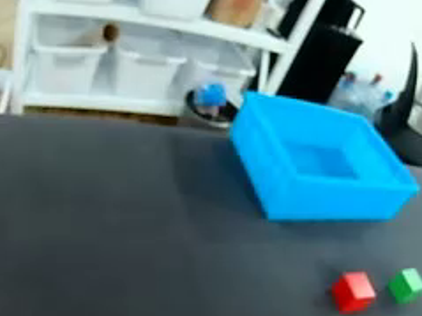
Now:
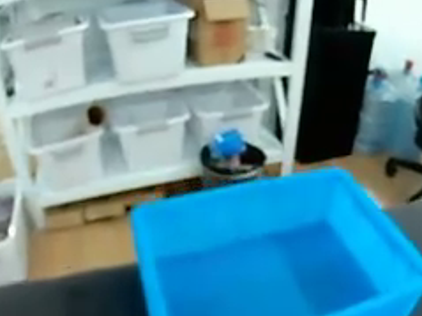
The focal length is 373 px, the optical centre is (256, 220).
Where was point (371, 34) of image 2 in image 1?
[358, 42]
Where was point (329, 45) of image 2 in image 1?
[320, 39]
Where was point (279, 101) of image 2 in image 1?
[262, 72]
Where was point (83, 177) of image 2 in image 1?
[71, 87]
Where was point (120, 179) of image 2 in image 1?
[104, 98]
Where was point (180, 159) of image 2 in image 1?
[164, 96]
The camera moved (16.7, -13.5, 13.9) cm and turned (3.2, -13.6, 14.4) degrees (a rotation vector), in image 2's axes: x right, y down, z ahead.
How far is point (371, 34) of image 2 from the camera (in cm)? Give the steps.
In image 1: (358, 42)
Lens distortion: too large to triangulate
Estimated depth ~ 147.3 cm
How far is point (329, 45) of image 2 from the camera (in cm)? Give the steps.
In image 1: (320, 39)
Lens distortion: too large to triangulate
Estimated depth ~ 145.3 cm
